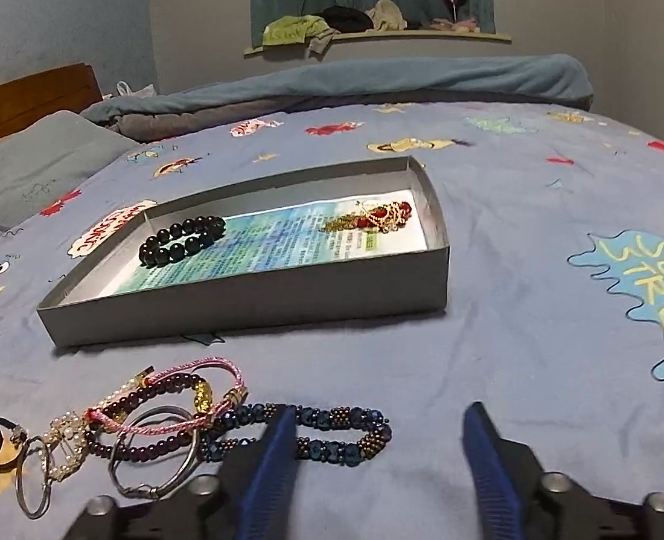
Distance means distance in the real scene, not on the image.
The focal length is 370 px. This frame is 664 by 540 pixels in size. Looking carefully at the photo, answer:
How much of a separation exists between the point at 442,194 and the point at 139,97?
1401 mm

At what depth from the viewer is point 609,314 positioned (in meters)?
0.158

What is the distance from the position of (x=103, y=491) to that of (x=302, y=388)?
0.351ft

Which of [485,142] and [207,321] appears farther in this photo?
[485,142]

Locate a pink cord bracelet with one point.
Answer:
(188, 403)

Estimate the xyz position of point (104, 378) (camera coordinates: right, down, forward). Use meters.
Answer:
(-0.142, 0.060, 0.190)

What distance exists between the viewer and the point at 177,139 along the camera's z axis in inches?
41.14

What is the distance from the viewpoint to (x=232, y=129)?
3.168 feet

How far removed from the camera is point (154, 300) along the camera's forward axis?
0.196m

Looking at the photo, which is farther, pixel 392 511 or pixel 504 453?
pixel 392 511

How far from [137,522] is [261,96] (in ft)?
4.055

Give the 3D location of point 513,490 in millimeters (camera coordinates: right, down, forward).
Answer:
(40, 48, 64)

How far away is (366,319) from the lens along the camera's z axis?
0.627 ft

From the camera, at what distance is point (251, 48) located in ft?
6.631

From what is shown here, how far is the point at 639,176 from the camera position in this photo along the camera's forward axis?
35.0cm

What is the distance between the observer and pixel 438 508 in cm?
9.7

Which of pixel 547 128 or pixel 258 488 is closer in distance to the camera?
pixel 258 488

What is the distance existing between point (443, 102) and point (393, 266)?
3.342ft

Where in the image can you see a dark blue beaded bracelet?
[321, 433]
